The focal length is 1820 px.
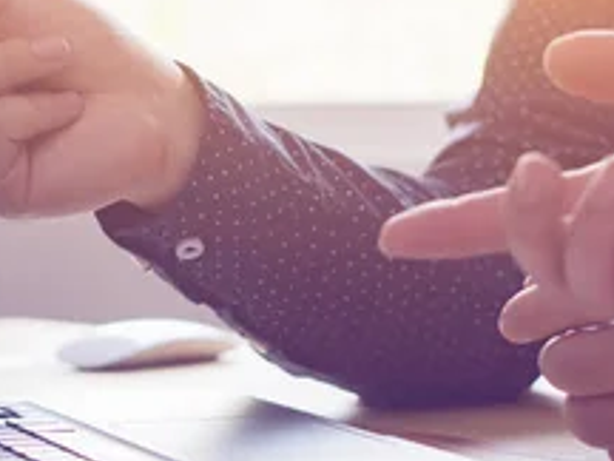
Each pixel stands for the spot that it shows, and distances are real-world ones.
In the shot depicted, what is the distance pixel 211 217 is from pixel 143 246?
4cm

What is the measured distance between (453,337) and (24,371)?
1.10ft

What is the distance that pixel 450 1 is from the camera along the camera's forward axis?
2.67 metres

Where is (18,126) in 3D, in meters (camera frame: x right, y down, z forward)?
(-0.15, -0.05, 0.92)

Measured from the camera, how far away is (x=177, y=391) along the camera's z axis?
104cm

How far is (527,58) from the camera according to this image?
1.32m

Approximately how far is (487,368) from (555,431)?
0.13 m

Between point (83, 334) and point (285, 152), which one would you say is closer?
point (285, 152)

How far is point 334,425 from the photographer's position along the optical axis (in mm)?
831

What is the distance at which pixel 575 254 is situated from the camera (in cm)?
63

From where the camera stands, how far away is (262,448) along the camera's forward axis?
0.77 m

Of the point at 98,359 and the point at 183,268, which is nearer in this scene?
the point at 183,268

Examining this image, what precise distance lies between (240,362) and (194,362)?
1.4 inches

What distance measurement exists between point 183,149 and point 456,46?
172 cm

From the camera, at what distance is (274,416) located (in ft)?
2.85

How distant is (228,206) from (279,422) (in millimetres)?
213

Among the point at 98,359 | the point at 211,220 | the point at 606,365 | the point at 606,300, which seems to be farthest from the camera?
the point at 98,359

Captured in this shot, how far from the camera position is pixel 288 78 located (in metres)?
2.69

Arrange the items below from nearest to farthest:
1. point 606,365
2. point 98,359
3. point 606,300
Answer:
point 606,300, point 606,365, point 98,359

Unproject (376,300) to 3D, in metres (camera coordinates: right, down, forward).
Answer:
(0.04, 0.04, 1.09)

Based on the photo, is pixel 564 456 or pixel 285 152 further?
pixel 285 152

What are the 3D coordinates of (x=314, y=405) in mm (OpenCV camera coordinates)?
(4, 107, 1124)

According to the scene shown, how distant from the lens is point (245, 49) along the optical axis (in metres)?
2.70
